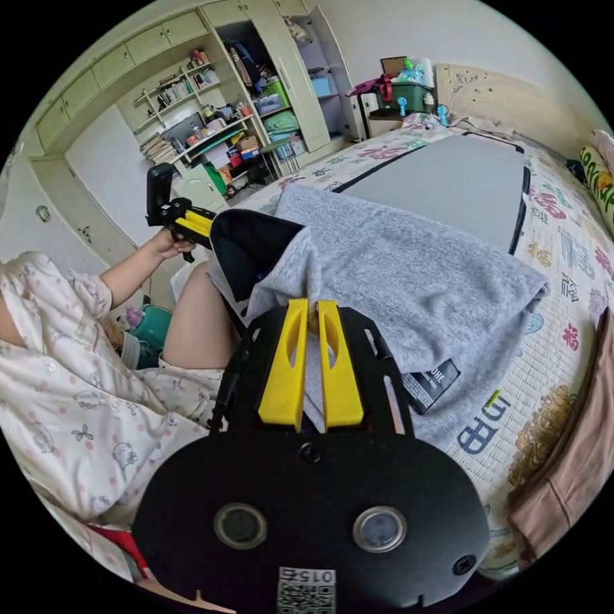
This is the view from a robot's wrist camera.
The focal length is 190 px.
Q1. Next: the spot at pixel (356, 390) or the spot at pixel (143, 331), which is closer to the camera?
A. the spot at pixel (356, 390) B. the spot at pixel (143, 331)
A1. A. the spot at pixel (356, 390)

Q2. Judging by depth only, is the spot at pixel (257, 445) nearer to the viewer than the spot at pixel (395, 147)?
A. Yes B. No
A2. A. Yes

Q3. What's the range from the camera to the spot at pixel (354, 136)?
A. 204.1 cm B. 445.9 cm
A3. A. 204.1 cm

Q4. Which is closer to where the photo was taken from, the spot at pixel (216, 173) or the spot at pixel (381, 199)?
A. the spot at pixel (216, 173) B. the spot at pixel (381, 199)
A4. B. the spot at pixel (381, 199)

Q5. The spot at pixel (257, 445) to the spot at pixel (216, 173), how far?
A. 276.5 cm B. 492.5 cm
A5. A. 276.5 cm

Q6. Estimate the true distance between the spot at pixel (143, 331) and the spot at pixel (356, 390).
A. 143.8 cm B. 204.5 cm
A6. A. 143.8 cm

